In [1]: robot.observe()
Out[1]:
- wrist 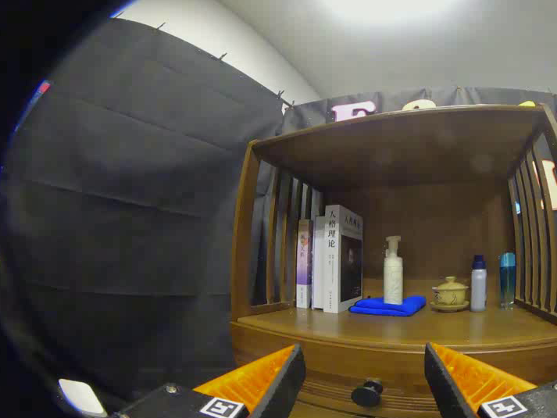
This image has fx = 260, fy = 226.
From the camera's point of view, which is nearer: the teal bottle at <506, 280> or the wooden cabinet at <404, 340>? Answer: Should be the wooden cabinet.
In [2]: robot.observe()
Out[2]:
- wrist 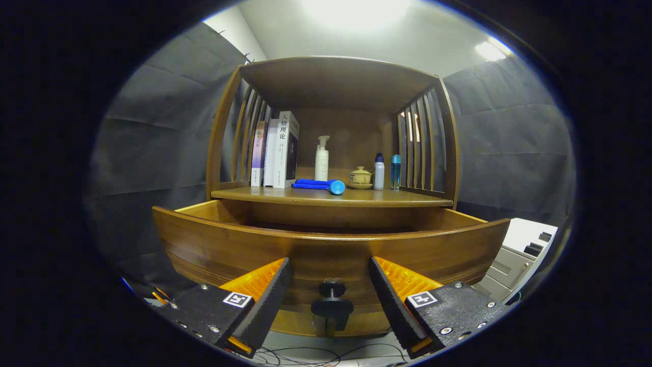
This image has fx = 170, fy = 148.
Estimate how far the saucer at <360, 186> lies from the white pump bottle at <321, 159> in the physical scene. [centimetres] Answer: Just about 16.5 cm.
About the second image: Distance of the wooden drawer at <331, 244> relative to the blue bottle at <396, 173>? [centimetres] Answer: I get 50.5 cm.
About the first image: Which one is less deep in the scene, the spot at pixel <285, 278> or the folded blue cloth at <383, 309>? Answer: The folded blue cloth at <383, 309>.
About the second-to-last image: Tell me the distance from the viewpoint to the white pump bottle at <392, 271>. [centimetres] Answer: About 50.6 cm from the camera.
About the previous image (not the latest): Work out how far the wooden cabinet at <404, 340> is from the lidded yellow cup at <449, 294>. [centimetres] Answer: Close to 22.4 cm.
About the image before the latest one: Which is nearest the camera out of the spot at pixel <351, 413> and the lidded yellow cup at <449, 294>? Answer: It looks like the spot at pixel <351, 413> is nearer.
